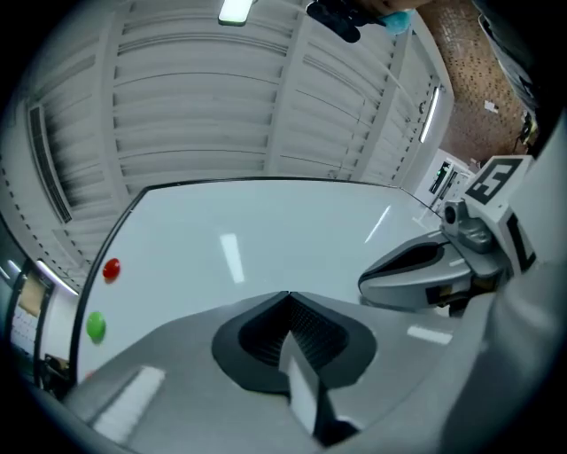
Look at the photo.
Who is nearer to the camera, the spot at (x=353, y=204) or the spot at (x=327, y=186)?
The spot at (x=353, y=204).

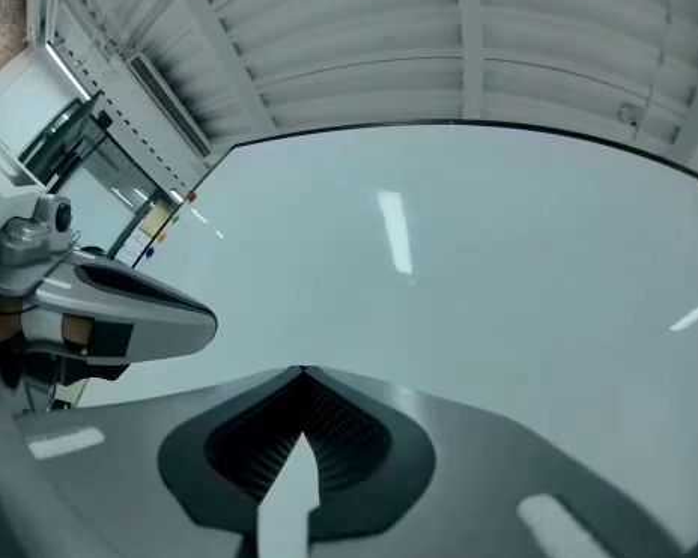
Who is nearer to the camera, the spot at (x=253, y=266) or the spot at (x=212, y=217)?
The spot at (x=253, y=266).

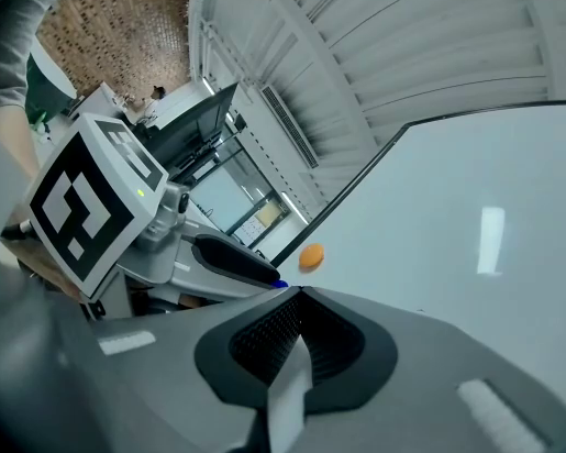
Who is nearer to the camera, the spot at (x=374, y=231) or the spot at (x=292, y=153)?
The spot at (x=374, y=231).

